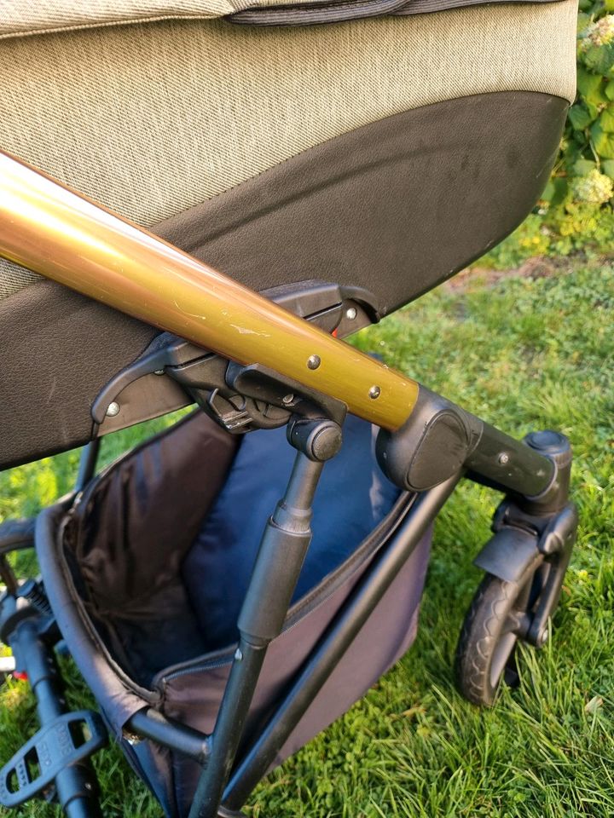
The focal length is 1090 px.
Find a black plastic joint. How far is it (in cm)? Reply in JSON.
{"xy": [428, 444], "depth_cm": 100.0}
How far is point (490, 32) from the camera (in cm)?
89.3
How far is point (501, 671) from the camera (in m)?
1.217
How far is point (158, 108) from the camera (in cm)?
78.7
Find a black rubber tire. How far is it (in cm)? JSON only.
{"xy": [487, 642], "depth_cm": 116.1}
